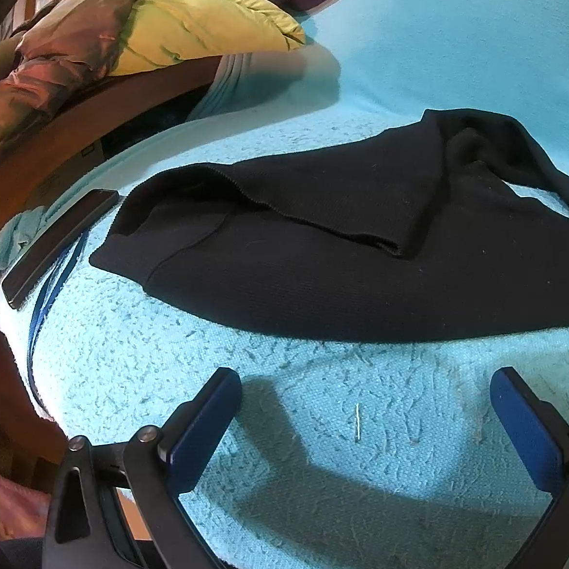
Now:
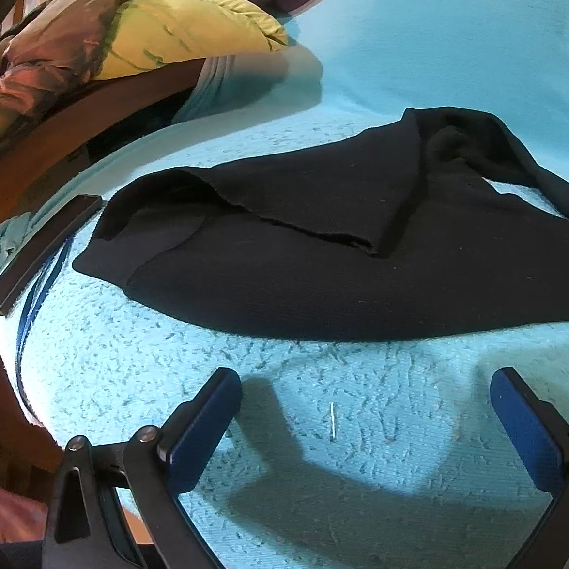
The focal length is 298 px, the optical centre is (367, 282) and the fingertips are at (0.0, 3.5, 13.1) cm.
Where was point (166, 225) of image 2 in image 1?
[186, 222]
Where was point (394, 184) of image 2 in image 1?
[418, 186]
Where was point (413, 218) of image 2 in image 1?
[436, 220]
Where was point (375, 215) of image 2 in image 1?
[400, 216]
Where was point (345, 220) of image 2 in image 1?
[367, 220]
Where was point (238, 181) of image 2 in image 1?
[255, 180]
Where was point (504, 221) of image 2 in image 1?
[518, 223]
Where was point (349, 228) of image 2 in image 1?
[373, 229]
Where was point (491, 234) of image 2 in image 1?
[511, 238]
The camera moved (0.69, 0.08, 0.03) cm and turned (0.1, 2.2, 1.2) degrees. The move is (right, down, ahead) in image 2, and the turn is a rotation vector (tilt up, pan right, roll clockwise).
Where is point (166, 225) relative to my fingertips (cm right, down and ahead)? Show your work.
Match in image 1: (186, 222)
Lens distortion: too large to triangulate
Estimated depth ≈ 16.3 cm
Right of the camera ≈ -13.4 cm
Down from the camera ≈ -3.8 cm
Offset = (right, down, depth) - fingertips = (-13.4, -3.8, 16.3) - (0.0, 3.5, 13.1) = (-13.4, -7.3, 3.2) cm
If I closed now, would that point be between the fingertips? no
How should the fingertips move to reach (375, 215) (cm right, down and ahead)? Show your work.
Match in image 1: (400, 216)
Lens distortion: small
Corrected for the turn = (400, 216) rotated by (-0.1, -2.2, -1.2) degrees = (387, 216)
Disparity in x = 387 - 375 = 12 px
Pixels from centre = 387 - 367 = 20 px
Depth = (focal length × move right - pixels from centre × move ahead) / disparity = (298 × 0.69 - 20 × 0.03) / 12 = (205.62 - 0.6) / 12 = 205.02 / 12 = 17.1 cm
Right of the camera ≈ 0.5 cm
Down from the camera ≈ -4.0 cm
Offset = (right, down, depth) - fingertips = (0.5, -4.0, 17.1) - (0.0, 3.5, 13.1) = (0.5, -7.5, 4.0) cm
If I closed now, would that point be between the fingertips? no
